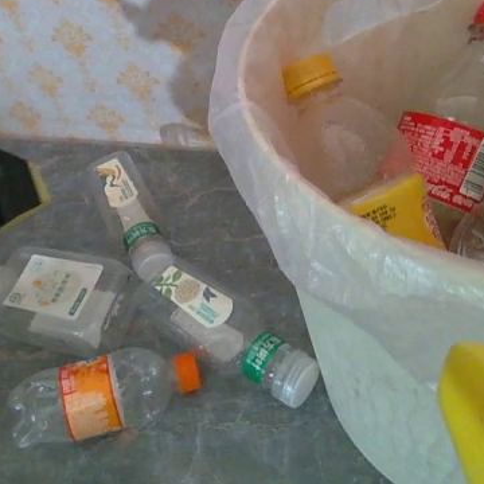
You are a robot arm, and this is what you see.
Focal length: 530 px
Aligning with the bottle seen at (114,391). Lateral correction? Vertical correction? Roughly 5 cm left and 27 cm down.
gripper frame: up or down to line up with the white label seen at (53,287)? Move the gripper down.
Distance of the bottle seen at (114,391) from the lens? About 41 cm.
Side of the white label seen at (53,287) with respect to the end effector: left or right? Left for the white label seen at (53,287).
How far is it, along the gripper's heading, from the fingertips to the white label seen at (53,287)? The white label seen at (53,287): 33 cm.
